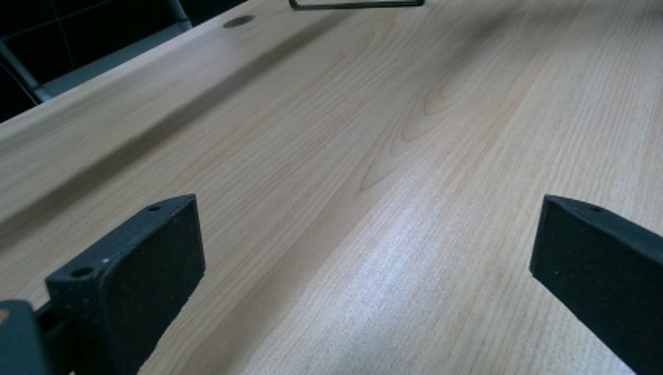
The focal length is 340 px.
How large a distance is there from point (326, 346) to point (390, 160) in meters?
0.106

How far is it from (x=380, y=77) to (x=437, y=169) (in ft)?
0.389

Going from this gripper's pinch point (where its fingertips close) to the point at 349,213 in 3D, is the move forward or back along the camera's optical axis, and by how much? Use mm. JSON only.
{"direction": "forward", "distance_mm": 56}

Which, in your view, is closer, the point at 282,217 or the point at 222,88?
the point at 282,217

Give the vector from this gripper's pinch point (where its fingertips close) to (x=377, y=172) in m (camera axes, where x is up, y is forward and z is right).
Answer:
(0.015, 0.074, 0.015)

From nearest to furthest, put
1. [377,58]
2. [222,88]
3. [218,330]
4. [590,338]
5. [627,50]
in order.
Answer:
[590,338], [218,330], [627,50], [377,58], [222,88]

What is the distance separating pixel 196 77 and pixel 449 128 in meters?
0.278

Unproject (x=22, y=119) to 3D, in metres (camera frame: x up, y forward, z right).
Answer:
(0.077, 0.380, -0.348)

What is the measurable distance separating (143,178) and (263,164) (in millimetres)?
90

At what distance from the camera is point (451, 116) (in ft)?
0.688

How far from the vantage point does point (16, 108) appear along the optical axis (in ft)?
4.933

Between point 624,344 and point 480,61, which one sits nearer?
point 624,344

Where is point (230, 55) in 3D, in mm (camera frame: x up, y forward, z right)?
(153, 389, -115)

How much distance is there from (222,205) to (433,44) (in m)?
0.224

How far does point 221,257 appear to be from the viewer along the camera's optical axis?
16.5 cm

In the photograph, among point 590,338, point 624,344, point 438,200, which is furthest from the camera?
point 438,200

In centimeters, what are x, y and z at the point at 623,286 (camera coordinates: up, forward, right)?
(-1.9, 6.3, 5.5)

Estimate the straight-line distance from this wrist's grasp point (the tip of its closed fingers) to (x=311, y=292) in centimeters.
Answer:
5.0

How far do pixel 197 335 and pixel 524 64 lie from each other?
0.261 m

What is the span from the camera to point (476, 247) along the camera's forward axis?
140mm

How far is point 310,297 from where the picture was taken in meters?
0.139

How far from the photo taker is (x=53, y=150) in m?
0.302

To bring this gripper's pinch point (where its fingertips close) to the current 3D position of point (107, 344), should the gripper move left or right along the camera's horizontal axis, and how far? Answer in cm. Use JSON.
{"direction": "left", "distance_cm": 5.1}

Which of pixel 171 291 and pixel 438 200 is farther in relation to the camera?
pixel 438 200

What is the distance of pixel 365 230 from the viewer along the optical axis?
0.159 meters

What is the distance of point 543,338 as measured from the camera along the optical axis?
11.1 cm

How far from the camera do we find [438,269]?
5.38 inches
